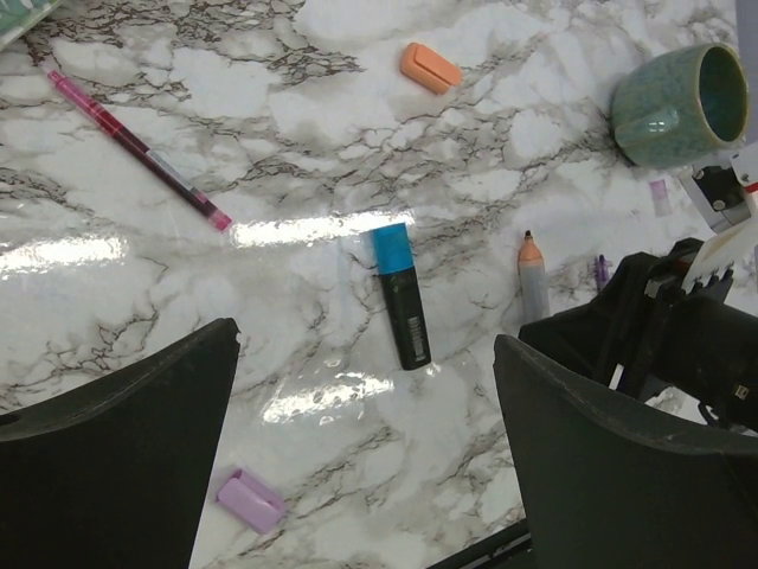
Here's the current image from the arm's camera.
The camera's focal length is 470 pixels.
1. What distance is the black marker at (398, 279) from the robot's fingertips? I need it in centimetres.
roughly 17.9 cm
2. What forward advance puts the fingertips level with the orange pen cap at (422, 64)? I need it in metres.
roughly 0.260 m
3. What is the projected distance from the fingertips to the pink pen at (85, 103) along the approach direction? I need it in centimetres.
roughly 15.2 cm
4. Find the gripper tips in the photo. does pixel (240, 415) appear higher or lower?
lower
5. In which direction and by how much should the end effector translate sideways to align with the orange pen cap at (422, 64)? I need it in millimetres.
right by 36 mm
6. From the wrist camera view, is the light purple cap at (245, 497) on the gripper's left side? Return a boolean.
true
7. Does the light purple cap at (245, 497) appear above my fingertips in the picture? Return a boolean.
false
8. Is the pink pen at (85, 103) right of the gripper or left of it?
left
